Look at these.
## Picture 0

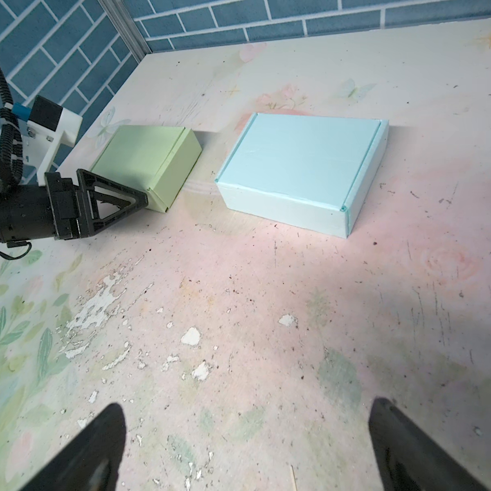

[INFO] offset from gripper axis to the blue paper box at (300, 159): 6.2 cm right; 4.3 cm up
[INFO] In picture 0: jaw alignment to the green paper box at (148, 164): 12.6 cm left; 2.3 cm up
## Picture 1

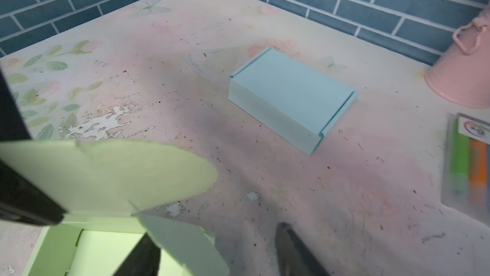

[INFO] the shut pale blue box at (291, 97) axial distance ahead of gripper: 20.5 cm
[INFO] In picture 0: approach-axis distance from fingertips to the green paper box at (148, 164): 33.1 cm
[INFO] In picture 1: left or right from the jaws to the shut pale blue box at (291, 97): right
